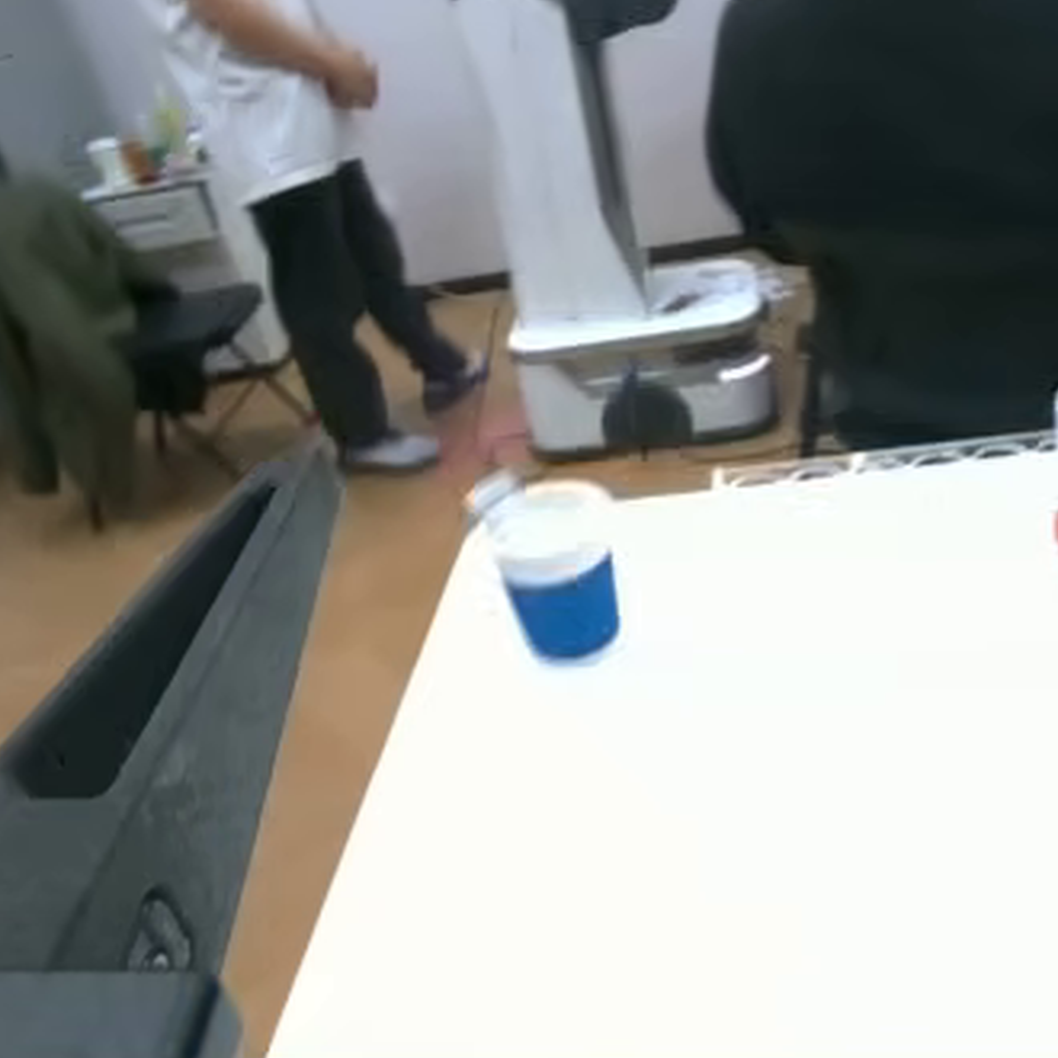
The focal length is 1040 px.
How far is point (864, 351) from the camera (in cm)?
125.3
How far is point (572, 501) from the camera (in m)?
0.628
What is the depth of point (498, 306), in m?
3.433
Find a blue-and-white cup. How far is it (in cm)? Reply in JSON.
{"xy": [546, 524], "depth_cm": 61.9}
